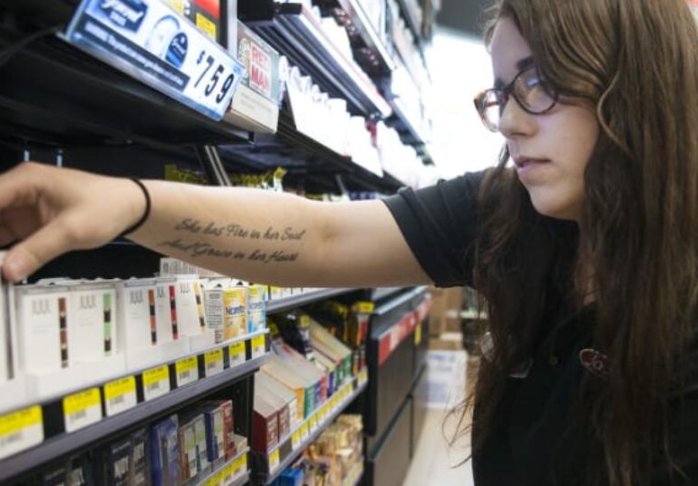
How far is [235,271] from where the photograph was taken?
3.99 feet

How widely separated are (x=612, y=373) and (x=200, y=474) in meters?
0.74

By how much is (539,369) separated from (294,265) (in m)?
0.48

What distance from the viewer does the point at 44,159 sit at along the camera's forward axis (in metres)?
1.51

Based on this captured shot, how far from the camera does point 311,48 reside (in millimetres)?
1959

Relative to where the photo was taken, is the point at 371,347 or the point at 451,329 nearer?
the point at 371,347

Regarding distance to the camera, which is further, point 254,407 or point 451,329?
point 451,329

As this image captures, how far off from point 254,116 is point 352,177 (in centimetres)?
185

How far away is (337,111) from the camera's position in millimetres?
2154

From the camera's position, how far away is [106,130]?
1.32 meters

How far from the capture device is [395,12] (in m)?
3.41

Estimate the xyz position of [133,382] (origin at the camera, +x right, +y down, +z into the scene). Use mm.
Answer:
(-293, 190, 960)

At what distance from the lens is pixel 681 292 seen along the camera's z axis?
1029 mm

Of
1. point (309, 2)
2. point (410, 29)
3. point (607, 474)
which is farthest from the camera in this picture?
point (410, 29)

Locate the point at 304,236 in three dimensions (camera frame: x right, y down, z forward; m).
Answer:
(-0.08, -0.01, 1.28)

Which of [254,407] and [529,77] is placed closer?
[529,77]

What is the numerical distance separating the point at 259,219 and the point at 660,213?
639 millimetres

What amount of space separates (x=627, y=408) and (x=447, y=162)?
21.5 feet

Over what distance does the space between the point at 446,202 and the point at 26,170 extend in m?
0.81

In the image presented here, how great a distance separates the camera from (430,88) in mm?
5149

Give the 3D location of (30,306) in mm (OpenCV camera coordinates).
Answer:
(-351, 71, 785)

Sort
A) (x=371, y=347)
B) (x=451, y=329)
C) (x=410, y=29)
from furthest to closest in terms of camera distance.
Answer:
1. (x=451, y=329)
2. (x=410, y=29)
3. (x=371, y=347)

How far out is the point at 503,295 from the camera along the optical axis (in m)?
1.30
